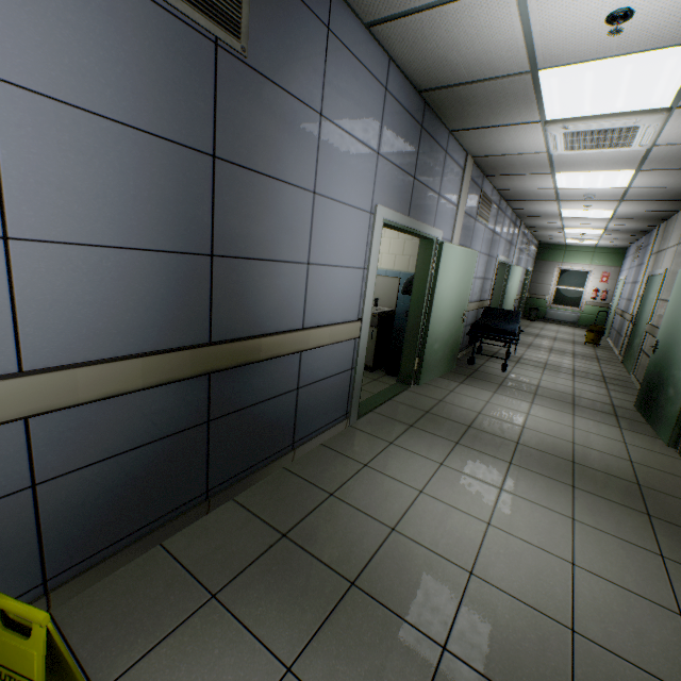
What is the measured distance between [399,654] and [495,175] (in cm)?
620

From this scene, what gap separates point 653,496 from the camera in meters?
2.93

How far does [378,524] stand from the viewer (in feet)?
7.44

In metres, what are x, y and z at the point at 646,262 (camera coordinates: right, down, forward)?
(7.50, -1.92, 8.35)

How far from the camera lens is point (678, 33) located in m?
2.15

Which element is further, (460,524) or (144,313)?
(460,524)

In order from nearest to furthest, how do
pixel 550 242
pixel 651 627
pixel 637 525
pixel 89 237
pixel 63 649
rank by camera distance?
1. pixel 63 649
2. pixel 89 237
3. pixel 651 627
4. pixel 637 525
5. pixel 550 242

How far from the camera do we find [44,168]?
1207 mm

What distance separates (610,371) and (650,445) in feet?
13.0

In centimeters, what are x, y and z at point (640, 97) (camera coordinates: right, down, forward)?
(255, -207, 290)

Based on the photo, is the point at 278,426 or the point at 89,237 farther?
the point at 278,426

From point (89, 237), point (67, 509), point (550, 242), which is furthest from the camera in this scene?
point (550, 242)

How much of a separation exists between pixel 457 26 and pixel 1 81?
8.48 feet

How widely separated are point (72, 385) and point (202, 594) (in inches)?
46.7

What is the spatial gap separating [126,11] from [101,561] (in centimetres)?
241

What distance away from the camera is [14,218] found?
1.17 metres

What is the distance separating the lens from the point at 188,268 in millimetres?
1738

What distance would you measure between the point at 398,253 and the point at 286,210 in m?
3.53

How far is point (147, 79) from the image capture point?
1407mm

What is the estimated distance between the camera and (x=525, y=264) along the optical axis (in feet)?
41.1

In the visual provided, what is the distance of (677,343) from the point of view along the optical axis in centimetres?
418

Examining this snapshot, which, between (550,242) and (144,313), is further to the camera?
(550,242)

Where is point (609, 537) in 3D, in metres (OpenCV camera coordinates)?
(1.88, 1.38, 2.38)
